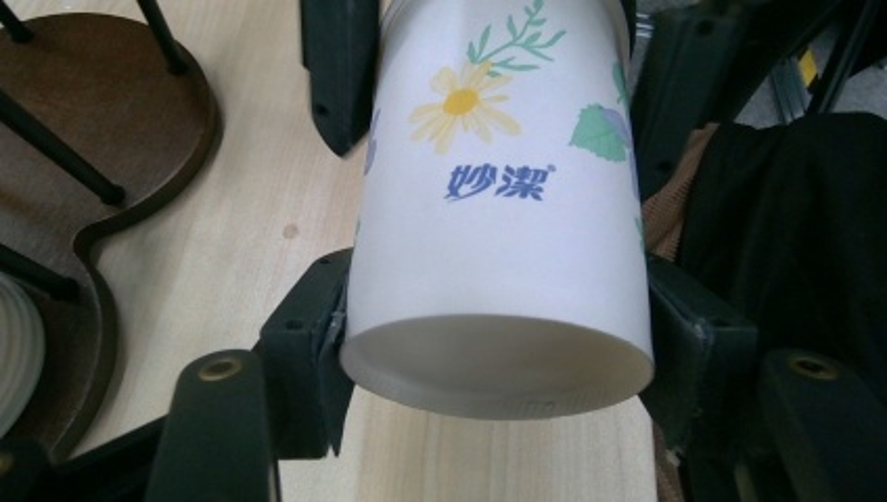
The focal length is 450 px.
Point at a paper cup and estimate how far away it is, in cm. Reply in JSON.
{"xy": [496, 331], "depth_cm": 5.7}
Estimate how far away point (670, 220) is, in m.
0.282
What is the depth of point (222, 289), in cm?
17.1
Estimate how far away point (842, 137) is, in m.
0.263
